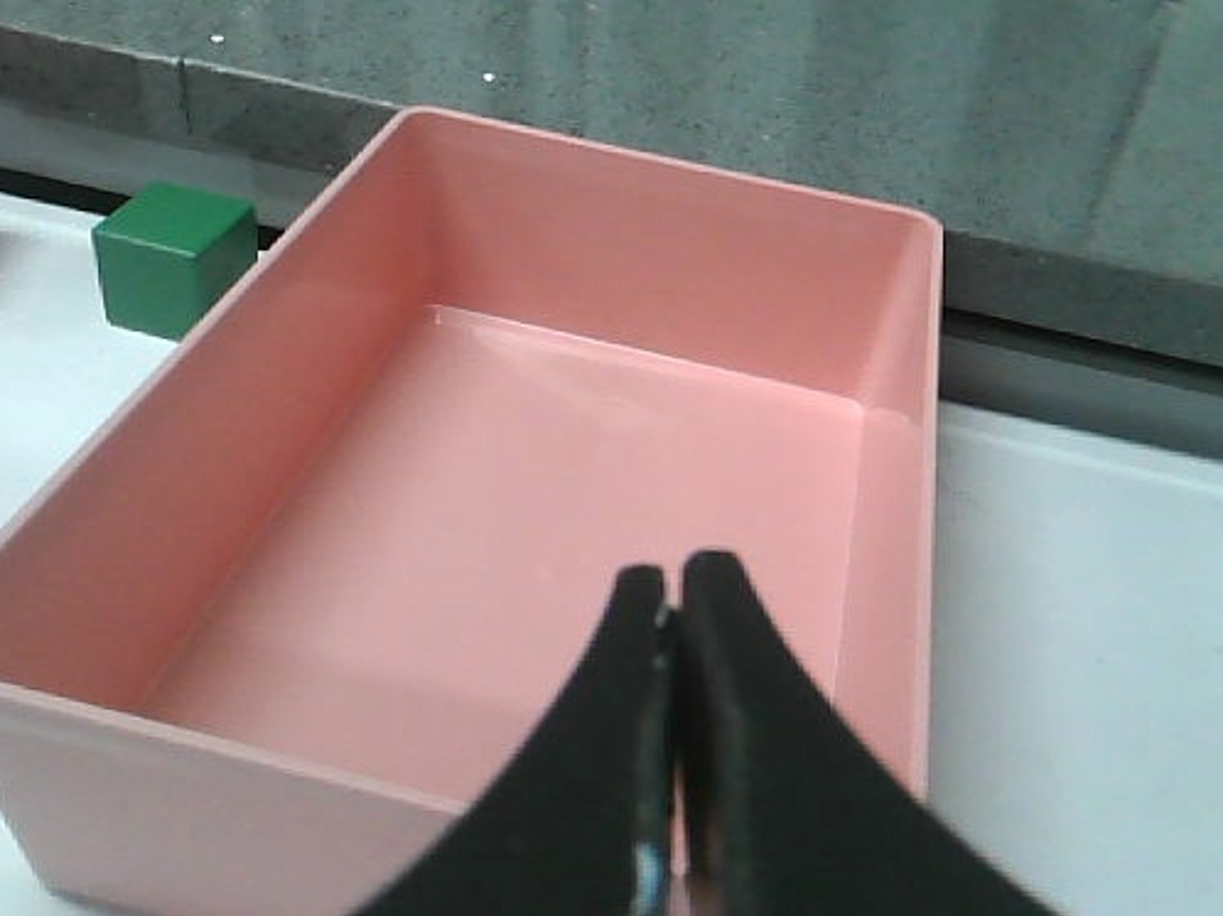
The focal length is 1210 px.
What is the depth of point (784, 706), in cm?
8.5
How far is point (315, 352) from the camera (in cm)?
46.8
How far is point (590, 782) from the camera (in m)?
0.076
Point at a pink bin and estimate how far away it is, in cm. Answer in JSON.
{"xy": [526, 362], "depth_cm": 55.6}
